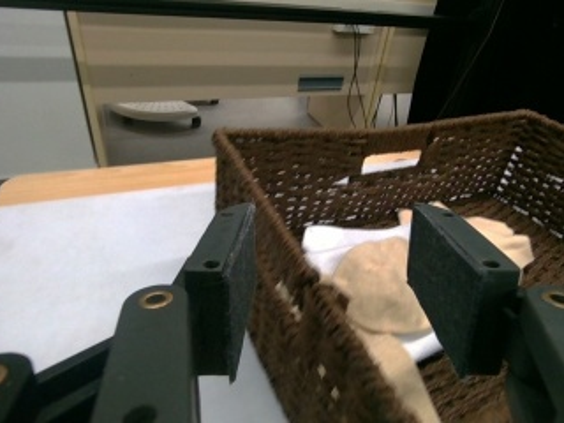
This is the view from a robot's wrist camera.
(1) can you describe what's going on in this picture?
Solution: a dark two-fingered gripper is reaching in over a brown woven container that has tan and white cloth items in it. it's on a table with a white covering and a wooden edge. behind it there's a beige panel, some hanging cables and a grey floor.
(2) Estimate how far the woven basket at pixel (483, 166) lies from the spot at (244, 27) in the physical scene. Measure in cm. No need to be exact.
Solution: 120cm.
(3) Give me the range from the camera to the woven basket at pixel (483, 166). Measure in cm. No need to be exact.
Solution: 46cm.
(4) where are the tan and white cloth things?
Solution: they're inside the brown woven basket.
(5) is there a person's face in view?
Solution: no, there's no face in view.
